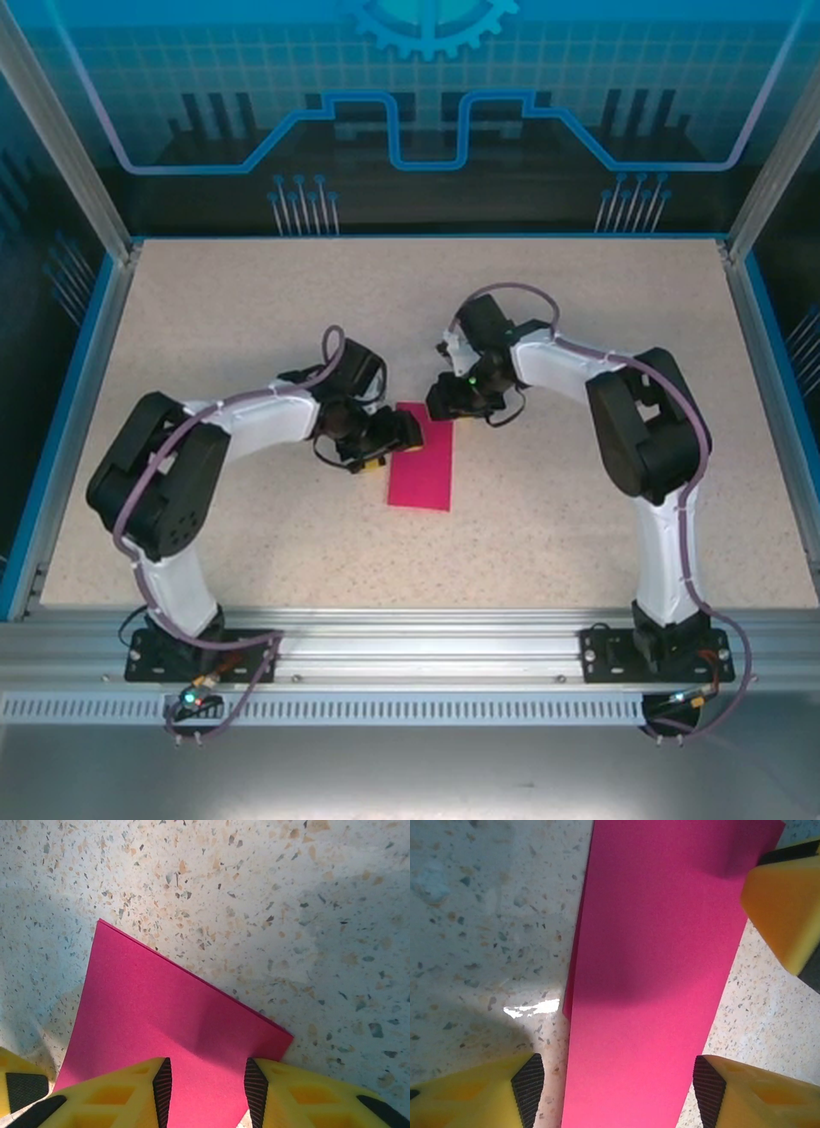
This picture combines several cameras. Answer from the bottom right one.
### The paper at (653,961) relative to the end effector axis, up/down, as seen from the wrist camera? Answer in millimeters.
Up 28 millimeters.

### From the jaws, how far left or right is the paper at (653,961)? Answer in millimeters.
Right 15 millimeters.

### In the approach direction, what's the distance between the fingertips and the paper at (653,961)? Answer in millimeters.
32 millimeters.

